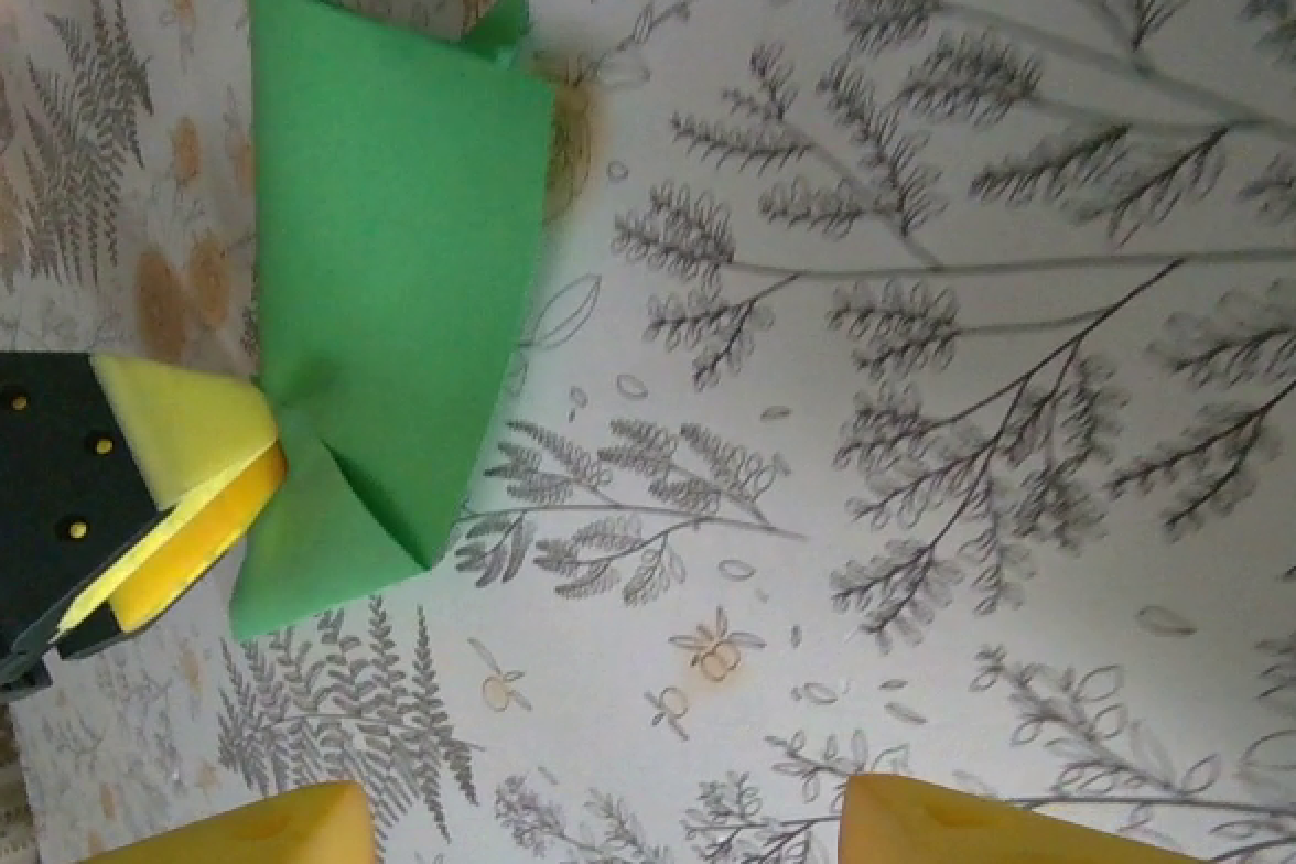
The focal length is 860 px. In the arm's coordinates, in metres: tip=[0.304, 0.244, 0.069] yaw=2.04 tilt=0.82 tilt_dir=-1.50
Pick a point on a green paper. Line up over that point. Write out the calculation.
Green paper: at (397, 139)
Going straight down, the gripper lands at: (855, 682)
Error right in the picture: about -0.092 m
Error up in the picture: about 0.094 m
Picture right, in the arm's axes = (cos(yaw), sin(yaw)) = (cos(2.04), sin(2.04)) = (-0.452, 0.892)
Picture up, in the arm's axes = (-sin(yaw), cos(yaw)) = (-0.892, -0.452)
Move = error right * picture right + error up * picture up = -0.092 * (-0.452, 0.892) + 0.094 * (-0.892, -0.452) = (-0.042, -0.125) m
Target = tip + move = (0.304, 0.244) + (-0.042, -0.125) = (0.262, 0.119) m
Length of the move = sqrt((-0.042)^2 + (-0.125)^2) = 0.132 m
Lined up before moving (within 0.02 m)? 0.132 >= 0.02, so no
